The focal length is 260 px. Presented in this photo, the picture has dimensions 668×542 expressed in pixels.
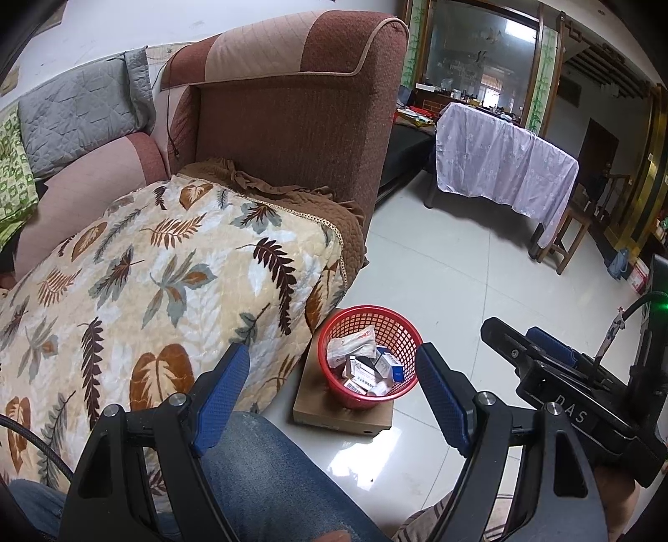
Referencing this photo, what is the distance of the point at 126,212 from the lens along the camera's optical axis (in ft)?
1.839

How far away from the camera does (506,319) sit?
0.962 metres

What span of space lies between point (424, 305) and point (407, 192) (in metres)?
1.129

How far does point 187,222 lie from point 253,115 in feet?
1.281

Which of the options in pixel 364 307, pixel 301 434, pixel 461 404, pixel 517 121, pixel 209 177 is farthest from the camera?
pixel 517 121

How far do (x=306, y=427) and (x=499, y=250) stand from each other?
149.4 centimetres

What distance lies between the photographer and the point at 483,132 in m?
1.157

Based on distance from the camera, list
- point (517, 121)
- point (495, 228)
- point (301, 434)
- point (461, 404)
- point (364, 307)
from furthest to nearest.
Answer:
point (517, 121)
point (495, 228)
point (301, 434)
point (364, 307)
point (461, 404)

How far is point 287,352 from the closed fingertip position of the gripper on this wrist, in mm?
397

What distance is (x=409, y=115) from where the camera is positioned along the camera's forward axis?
1.857 metres

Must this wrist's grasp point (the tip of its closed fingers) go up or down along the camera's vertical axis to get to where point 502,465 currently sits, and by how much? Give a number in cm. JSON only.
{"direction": "down", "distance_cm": 1.8}

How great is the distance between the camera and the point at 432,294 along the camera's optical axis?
104.0cm

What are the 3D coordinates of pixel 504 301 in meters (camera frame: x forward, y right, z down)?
(1.046, 0.845, 0.116)

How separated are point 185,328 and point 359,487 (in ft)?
1.854

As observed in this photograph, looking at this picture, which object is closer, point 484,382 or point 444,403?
point 444,403

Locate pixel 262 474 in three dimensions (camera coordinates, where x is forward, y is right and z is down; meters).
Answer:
(0.210, -0.075, 0.213)

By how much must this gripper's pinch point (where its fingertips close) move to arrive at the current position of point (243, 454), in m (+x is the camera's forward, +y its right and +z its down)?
(0.094, -0.099, 0.162)

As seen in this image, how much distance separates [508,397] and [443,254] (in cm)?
79.8

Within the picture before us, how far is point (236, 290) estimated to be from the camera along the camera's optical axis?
40.1cm

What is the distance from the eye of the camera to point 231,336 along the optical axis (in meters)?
0.356

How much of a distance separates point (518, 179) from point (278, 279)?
1.581 metres

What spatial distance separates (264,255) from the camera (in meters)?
0.459

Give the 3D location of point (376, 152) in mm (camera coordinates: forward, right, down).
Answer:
(611, 118, -330)

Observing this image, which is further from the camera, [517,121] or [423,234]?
[517,121]

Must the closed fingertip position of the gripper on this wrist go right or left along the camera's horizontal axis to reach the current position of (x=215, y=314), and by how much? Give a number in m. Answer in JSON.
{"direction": "left", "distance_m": 0.179}

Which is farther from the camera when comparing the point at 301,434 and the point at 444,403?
the point at 301,434

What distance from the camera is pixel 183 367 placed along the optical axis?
298 millimetres
